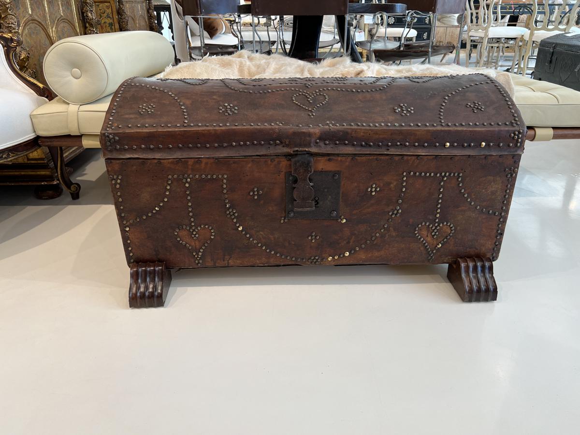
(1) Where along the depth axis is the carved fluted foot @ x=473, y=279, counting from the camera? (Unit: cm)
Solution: Approximately 158.3 cm
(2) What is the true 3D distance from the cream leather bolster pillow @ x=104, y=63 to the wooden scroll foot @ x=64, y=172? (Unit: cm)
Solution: Approximately 50.8 cm
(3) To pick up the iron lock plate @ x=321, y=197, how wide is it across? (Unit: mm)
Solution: Approximately 143 mm
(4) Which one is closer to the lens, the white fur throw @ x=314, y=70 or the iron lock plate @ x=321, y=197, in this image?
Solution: The iron lock plate
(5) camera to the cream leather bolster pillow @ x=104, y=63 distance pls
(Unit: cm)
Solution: Approximately 184.1 cm
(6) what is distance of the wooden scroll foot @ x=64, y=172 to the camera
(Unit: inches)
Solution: Approximately 85.5 in
